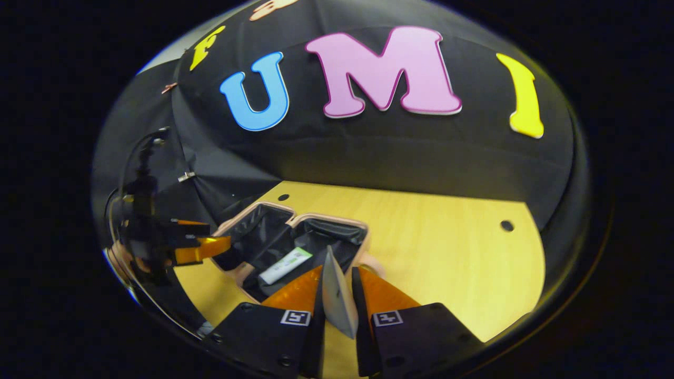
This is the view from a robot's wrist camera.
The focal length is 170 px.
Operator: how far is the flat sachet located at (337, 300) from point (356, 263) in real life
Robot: Somewhere around 24.9 cm.
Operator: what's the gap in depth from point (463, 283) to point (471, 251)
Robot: Estimated 6.1 cm.
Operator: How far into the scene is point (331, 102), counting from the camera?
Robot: It's 40.2 cm away.
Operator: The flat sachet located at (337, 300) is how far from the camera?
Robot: 8.5 cm or so.
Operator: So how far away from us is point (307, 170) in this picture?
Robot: I'd say 65.9 cm.
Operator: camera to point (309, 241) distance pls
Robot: Depth: 47.2 cm.
